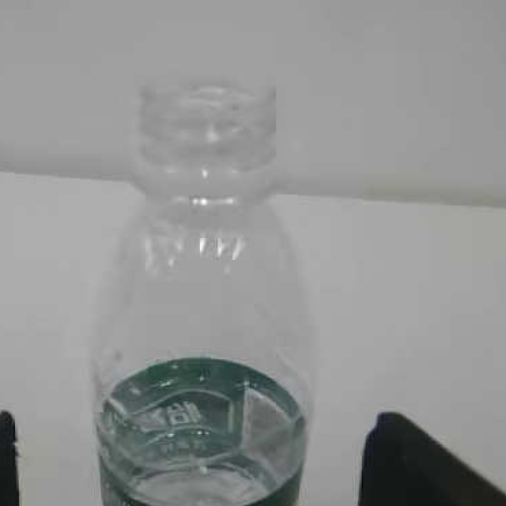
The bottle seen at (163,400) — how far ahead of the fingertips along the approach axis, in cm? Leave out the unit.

3.8

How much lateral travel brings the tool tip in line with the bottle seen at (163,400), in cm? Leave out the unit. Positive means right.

-0.5

